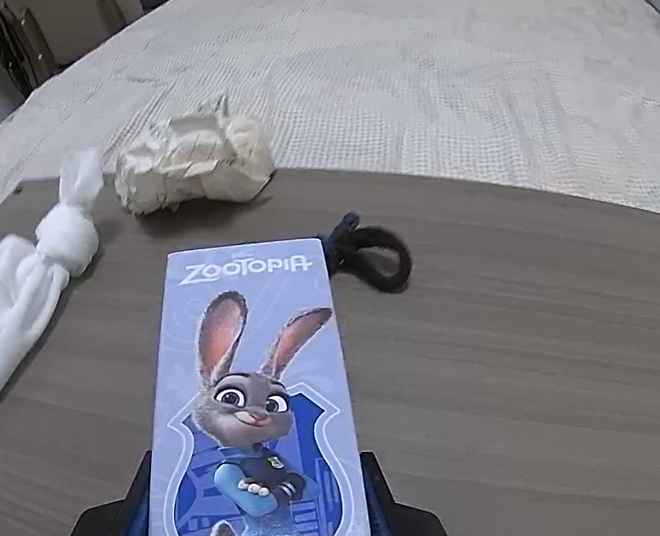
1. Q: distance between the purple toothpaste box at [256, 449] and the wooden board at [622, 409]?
~0.127 m
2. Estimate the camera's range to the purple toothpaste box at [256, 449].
~0.096 m
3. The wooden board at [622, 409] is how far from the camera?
~0.146 m
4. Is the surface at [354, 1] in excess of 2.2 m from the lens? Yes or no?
No
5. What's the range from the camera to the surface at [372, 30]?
~0.726 m
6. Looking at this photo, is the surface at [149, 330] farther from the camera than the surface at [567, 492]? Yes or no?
Yes
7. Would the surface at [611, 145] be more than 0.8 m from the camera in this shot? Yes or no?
No
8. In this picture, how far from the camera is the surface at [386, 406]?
~0.155 m
